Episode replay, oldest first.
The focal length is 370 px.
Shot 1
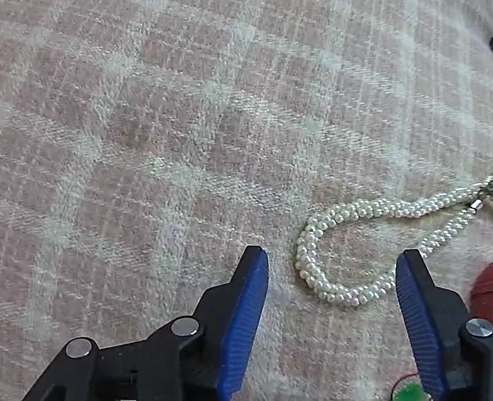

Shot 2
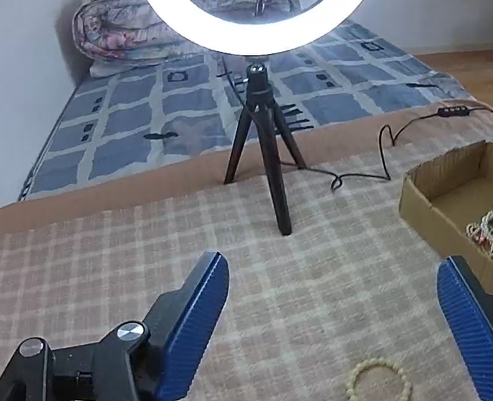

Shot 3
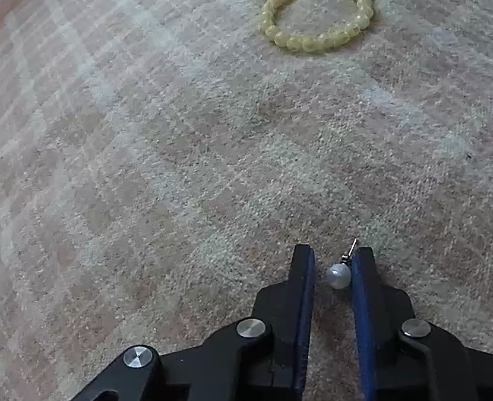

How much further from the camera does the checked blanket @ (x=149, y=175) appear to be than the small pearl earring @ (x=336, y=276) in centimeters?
4.3

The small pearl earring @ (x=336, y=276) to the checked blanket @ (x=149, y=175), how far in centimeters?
9.2

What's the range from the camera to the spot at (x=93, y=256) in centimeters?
15.5

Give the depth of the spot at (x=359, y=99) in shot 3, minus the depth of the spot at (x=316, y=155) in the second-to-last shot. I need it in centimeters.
-42.1

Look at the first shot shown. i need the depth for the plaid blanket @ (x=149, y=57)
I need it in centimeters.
15.9

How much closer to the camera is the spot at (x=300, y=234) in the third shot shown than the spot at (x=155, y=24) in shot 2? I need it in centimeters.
85.6

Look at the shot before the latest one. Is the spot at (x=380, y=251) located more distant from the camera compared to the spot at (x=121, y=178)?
No.

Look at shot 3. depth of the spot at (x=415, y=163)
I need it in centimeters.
12.5

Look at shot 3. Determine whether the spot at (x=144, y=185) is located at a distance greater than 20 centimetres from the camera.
No.

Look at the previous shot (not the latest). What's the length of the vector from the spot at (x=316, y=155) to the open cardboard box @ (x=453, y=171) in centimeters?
21.2

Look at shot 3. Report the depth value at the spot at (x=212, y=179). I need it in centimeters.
15.0

